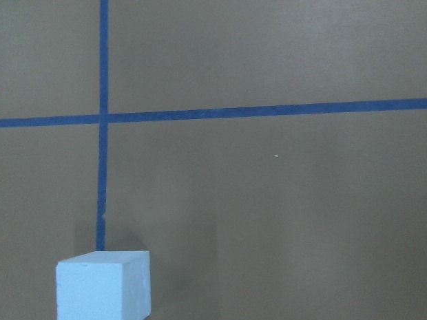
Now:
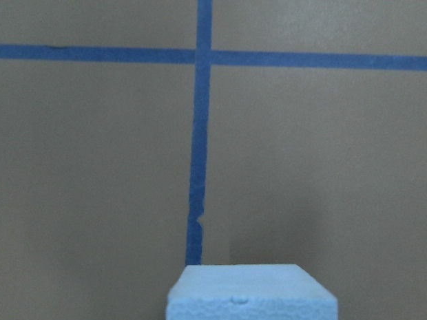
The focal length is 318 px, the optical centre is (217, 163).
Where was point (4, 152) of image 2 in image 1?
[0, 181]
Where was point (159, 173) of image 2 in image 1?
[80, 190]
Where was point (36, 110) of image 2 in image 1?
[15, 156]
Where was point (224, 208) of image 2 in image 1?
[116, 209]
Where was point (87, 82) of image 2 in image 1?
[41, 138]
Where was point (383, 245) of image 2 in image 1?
[208, 229]
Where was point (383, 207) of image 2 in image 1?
[209, 206]
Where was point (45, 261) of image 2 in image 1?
[23, 242]
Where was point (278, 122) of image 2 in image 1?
[147, 156]
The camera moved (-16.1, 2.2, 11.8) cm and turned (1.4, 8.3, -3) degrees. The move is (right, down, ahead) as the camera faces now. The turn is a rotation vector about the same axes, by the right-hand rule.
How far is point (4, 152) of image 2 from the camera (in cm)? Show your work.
Same point in image 1: (0, 181)
Lens distortion: small
Corrected for the turn = (0, 181) rotated by (-1.4, -8.3, 3) degrees = (-77, 177)
Parallax in x = -77 - 4 = -81 px
Pixels from centre = -77 - 217 = -294 px
Depth = (focal length · move right - pixels from centre · move ahead) / parallax = (318 · (-16.1) - (-294) · 11.8) / (-81) = (-5119.8 - (-3469.2)) / (-81) = -1650.6 / (-81) = 20.4 cm
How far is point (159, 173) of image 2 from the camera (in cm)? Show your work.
Same point in image 1: (80, 190)
Lens distortion: small
Corrected for the turn = (80, 190) rotated by (-1.4, -8.3, 3) degrees = (19, 191)
Parallax in x = 19 - 159 = -140 px
Pixels from centre = 19 - 217 = -198 px
Depth = (focal length · move right - pixels from centre · move ahead) / parallax = (318 · (-16.1) - (-198) · 11.8) / (-140) = (-5119.8 - (-2336.4)) / (-140) = -2783.4 / (-140) = 19.9 cm
